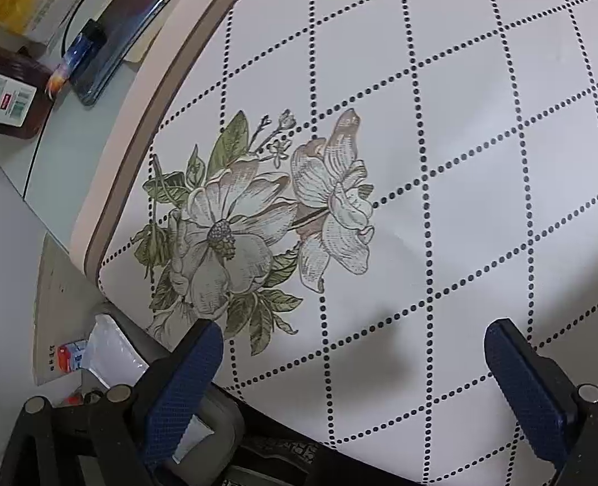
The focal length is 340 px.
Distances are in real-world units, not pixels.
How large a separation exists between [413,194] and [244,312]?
0.12 m

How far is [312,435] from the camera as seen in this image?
192 millimetres

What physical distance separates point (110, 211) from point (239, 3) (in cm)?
17.4

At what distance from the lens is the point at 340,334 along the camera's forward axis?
18.4 cm

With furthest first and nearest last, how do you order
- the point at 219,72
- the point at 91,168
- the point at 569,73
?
the point at 91,168 > the point at 219,72 > the point at 569,73

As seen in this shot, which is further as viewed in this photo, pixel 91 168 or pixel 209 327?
pixel 91 168

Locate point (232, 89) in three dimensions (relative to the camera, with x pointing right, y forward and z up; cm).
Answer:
(-4.4, 19.6, 9.4)

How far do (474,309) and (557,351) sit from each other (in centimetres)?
6.2

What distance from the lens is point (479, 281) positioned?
16.1 cm

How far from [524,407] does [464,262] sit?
0.10 metres

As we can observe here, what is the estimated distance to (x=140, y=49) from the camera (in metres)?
0.21

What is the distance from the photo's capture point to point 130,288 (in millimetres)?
223

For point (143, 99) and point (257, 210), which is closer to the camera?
point (257, 210)

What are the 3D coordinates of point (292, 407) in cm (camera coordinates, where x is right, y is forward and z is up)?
(-0.7, 19.4, -10.0)

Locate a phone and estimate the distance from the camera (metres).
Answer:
(138,13), 0.213 metres

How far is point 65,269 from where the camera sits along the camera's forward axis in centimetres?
54.6

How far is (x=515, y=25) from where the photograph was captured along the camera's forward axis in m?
0.14

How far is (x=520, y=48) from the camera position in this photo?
0.474 feet

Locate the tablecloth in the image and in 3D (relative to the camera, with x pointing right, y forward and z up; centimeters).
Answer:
[433,124], at (7.0, 16.4, 6.3)
